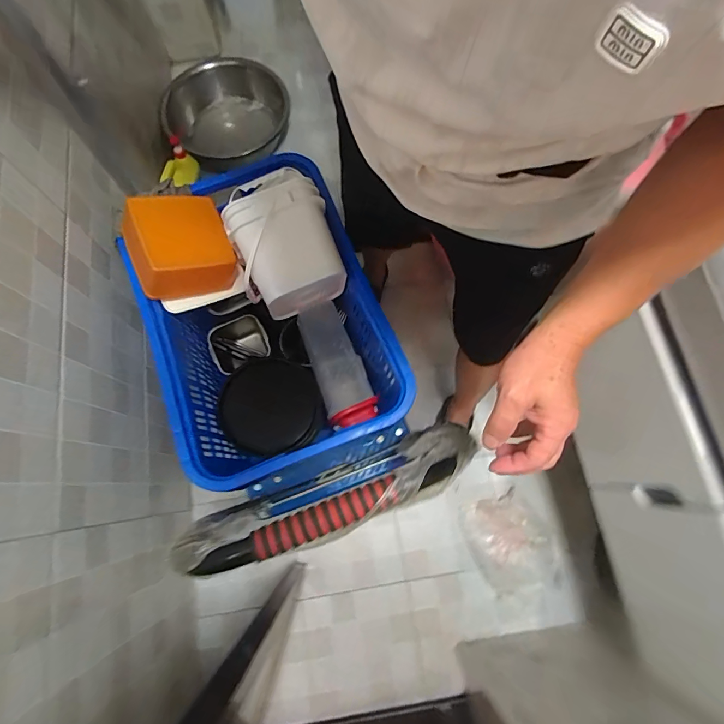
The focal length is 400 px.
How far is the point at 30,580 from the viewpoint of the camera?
0.552 m

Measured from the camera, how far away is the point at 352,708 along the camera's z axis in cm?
99.3

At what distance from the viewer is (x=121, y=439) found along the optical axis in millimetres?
860

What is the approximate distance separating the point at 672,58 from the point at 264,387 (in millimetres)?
921

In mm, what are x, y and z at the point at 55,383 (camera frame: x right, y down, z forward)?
(-528, 38, 672)

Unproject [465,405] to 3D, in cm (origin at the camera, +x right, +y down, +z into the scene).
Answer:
(26.3, 11.4, 104.0)

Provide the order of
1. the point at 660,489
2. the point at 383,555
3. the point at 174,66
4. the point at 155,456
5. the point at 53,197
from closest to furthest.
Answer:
the point at 660,489, the point at 53,197, the point at 155,456, the point at 383,555, the point at 174,66

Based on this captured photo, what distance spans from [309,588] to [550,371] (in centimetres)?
100.6

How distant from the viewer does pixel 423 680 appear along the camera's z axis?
102.9 cm

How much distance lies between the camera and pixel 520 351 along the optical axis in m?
0.393

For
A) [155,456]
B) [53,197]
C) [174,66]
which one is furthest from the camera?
[174,66]

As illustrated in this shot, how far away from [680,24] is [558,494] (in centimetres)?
121.5

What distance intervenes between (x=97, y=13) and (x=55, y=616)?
1423 mm

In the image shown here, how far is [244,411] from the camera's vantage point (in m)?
0.965

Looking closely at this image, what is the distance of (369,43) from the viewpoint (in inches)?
11.63

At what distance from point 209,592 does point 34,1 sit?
1.363 metres

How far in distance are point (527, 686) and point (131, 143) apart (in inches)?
69.05

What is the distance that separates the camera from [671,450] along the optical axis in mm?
653

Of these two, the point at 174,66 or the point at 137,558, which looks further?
the point at 174,66

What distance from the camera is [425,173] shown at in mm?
406

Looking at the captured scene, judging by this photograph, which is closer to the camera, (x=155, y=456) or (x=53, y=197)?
(x=53, y=197)

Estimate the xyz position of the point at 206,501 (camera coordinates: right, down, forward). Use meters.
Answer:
(-0.464, 0.418, 1.167)
